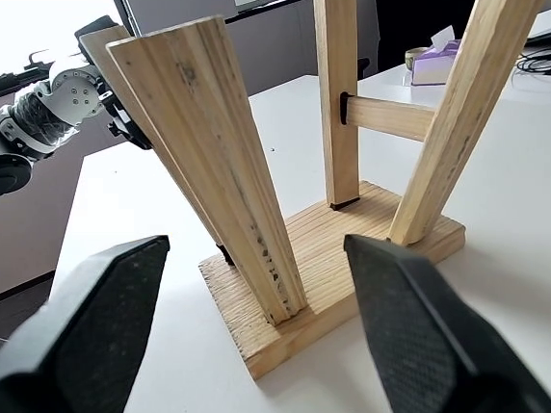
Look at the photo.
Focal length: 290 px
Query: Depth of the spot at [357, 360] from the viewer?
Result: roughly 8.3 inches
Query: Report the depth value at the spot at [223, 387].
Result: roughly 8.3 inches
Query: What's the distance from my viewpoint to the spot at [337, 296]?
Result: roughly 9.2 inches
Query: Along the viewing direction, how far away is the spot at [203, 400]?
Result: roughly 8.1 inches
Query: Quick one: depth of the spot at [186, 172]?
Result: roughly 4.9 inches
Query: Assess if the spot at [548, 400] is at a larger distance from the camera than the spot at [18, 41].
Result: no
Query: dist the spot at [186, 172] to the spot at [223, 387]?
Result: roughly 6.8 inches
